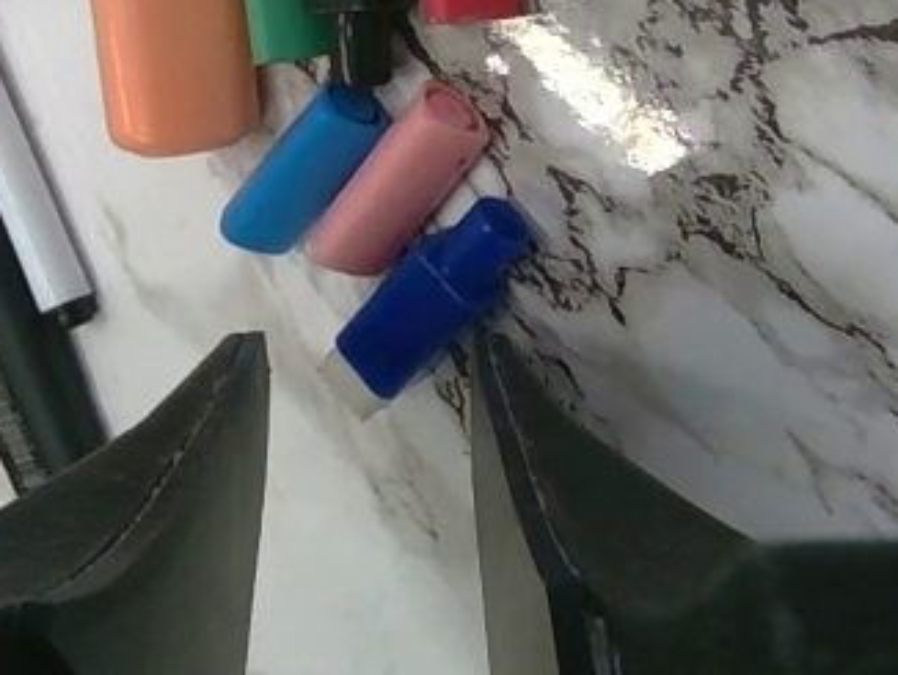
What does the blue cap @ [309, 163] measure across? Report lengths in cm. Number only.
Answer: 1.2
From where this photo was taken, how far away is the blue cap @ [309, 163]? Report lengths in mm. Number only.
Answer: 160
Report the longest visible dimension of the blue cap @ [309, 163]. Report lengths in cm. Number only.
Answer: 3.1
